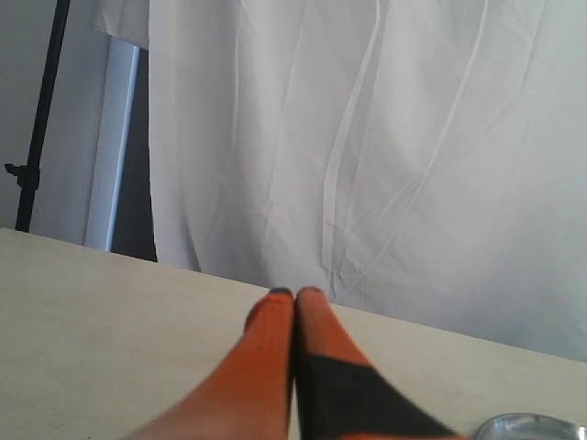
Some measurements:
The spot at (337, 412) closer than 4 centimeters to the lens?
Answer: no
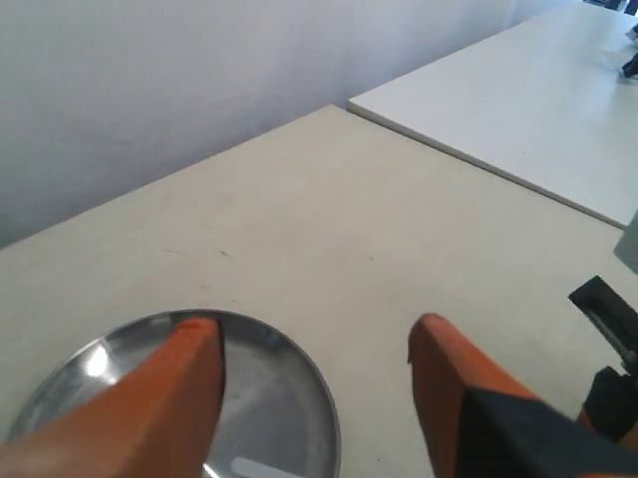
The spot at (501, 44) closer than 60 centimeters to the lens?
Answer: no
